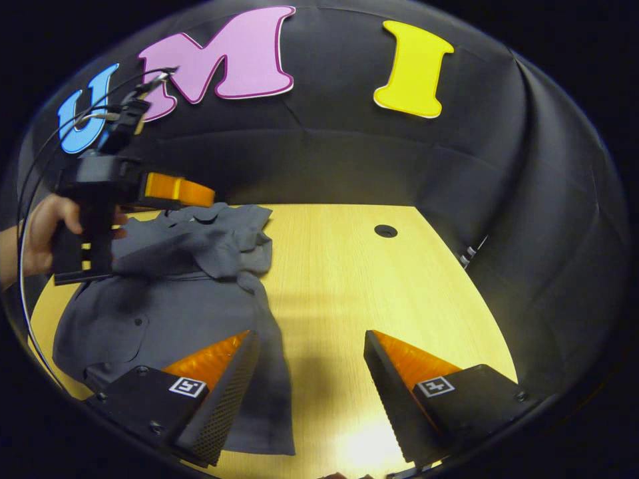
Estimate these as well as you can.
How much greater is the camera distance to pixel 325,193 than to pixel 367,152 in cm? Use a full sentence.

Along the optical axis, pixel 325,193 is offset behind pixel 367,152 by 9.8 centimetres.

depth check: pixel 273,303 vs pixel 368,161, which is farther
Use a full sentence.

Of the pair pixel 273,303 and pixel 368,161, the one farther out is pixel 368,161.

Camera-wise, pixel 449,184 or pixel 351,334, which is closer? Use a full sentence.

In the comparison between pixel 449,184 and pixel 351,334, the closer to the camera is pixel 351,334.

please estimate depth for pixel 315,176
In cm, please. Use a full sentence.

From the viewpoint of this photo, pixel 315,176 is 47.4 centimetres away.

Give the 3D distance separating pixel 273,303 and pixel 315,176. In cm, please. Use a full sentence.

Pixel 273,303 and pixel 315,176 are 33.3 centimetres apart.

